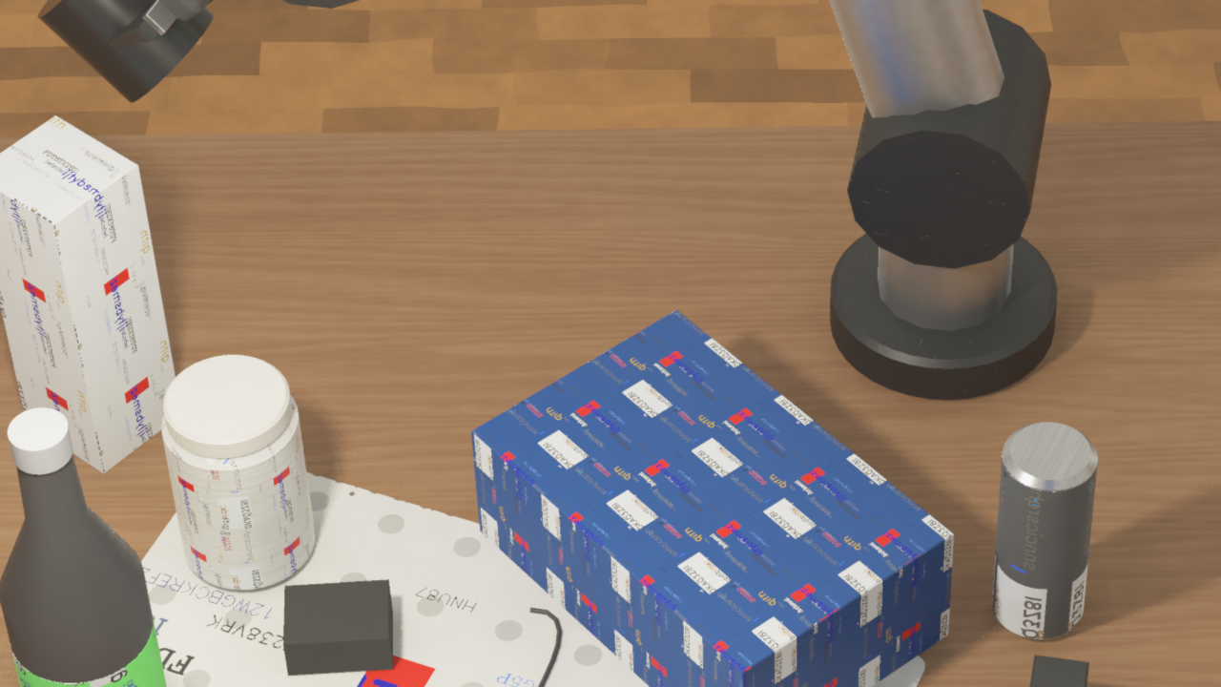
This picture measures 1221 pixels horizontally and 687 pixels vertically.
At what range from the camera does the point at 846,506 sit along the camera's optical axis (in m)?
1.906

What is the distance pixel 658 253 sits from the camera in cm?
219.4

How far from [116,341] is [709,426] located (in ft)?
1.192

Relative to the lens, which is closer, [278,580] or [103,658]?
[103,658]

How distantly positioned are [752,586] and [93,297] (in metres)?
0.433

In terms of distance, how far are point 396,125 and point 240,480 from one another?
5.518 feet

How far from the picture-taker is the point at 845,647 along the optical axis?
1878 millimetres

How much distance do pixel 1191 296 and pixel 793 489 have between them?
1.220 feet

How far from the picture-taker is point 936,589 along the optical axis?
1.910 m

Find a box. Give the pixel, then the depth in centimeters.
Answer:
(82, 291), 197.0 centimeters

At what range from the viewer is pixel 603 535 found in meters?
1.896

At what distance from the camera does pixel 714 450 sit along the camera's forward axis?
6.367 ft

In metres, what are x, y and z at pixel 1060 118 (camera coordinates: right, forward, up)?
(0.476, 3.545, 0.238)

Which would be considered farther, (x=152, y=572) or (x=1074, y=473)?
(x=152, y=572)

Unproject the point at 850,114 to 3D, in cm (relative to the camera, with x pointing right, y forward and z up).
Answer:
(25.5, 356.3, 24.4)

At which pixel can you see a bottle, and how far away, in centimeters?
(72, 576), 171.4 centimeters

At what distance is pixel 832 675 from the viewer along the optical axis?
1886 millimetres

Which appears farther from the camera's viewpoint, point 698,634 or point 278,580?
point 278,580

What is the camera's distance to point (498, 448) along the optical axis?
1.948m
